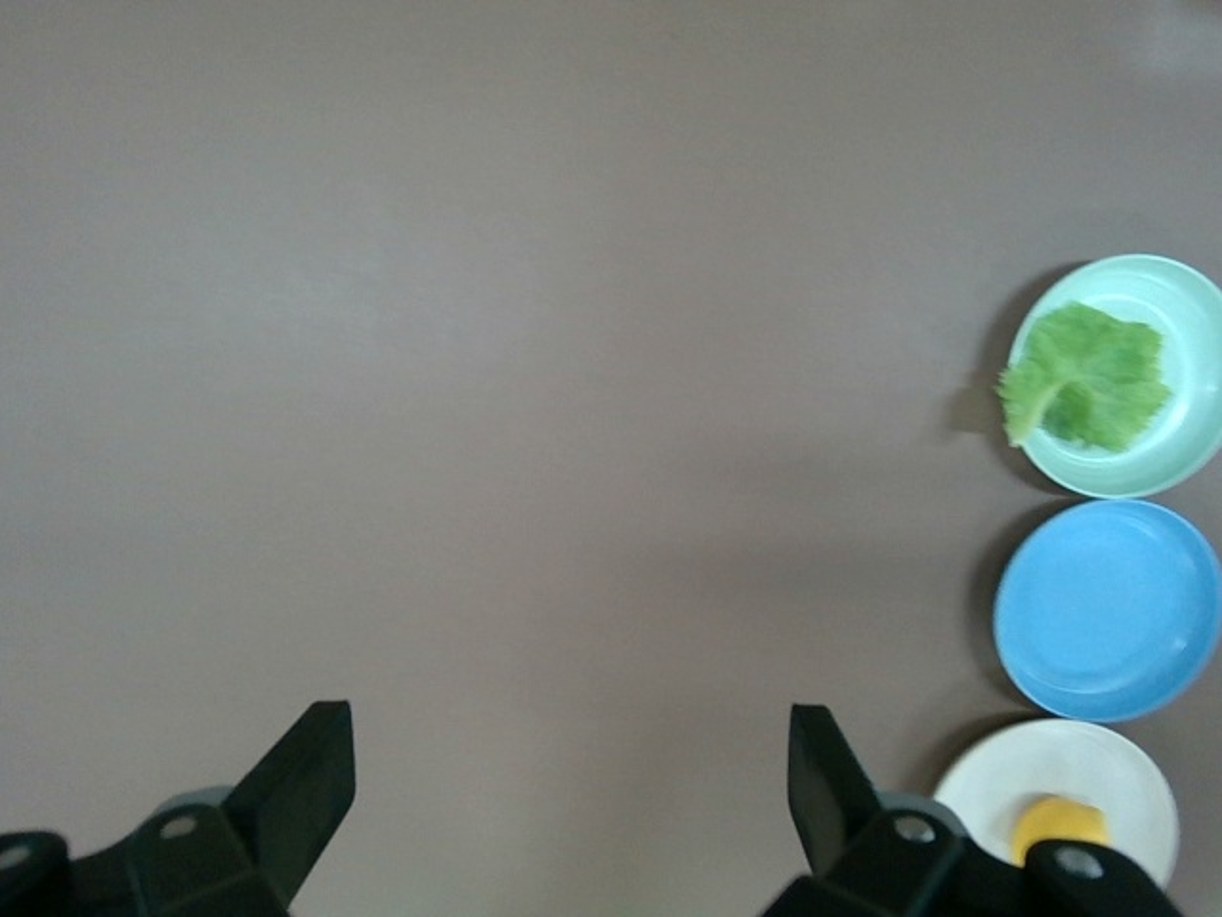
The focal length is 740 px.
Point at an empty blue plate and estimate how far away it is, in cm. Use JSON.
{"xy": [1108, 612], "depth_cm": 64.7}
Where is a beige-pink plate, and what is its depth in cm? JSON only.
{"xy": [993, 784], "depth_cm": 65.5}
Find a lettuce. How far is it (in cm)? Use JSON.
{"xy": [1089, 375], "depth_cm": 60.4}
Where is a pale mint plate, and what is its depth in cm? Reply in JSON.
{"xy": [1184, 308], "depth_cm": 60.8}
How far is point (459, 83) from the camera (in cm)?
57.9
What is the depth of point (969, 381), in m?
0.625
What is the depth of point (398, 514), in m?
0.622
